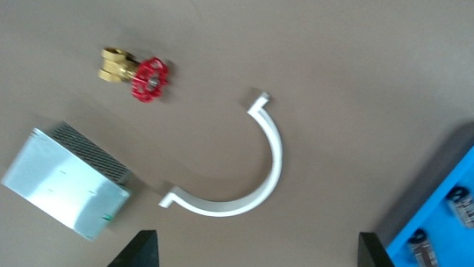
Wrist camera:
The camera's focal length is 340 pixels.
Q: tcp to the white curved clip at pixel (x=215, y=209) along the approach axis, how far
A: Around 269 millimeters.
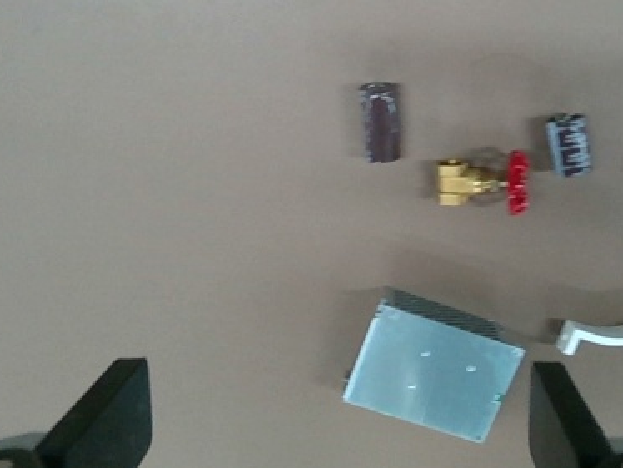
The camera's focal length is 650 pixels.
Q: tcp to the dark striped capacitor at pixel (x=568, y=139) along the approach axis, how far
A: Around 356 millimeters.
